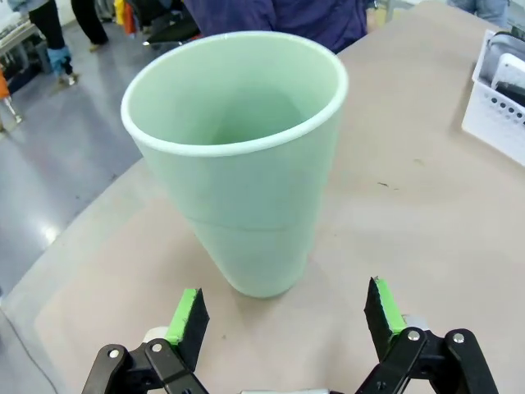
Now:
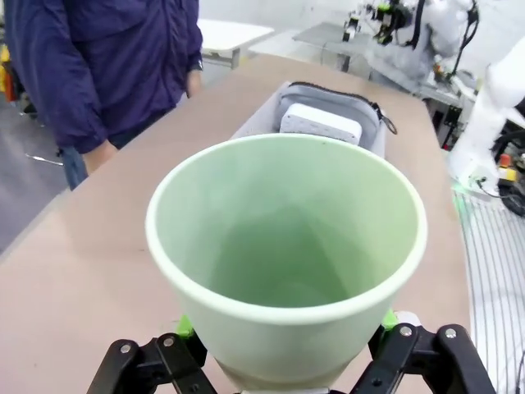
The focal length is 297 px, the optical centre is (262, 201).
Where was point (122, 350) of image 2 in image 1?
on the gripper
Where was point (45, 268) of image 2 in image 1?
hidden
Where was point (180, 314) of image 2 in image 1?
[436, 273]
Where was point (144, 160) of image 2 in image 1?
[353, 81]
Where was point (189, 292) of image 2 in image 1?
on the gripper
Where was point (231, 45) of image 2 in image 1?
out of view
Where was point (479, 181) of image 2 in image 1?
out of view
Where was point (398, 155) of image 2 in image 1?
out of view
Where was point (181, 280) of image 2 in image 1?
on the gripper
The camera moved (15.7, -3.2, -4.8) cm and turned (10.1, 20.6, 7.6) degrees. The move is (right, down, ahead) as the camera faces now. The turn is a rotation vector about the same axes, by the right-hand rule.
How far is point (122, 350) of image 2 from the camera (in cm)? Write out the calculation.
In image 1: it moves with the camera, so can't triangulate
Estimated depth ≈ 9.3 cm
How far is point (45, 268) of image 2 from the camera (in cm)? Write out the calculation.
In image 1: hidden, so can't triangulate
Estimated depth ≈ 29.1 cm
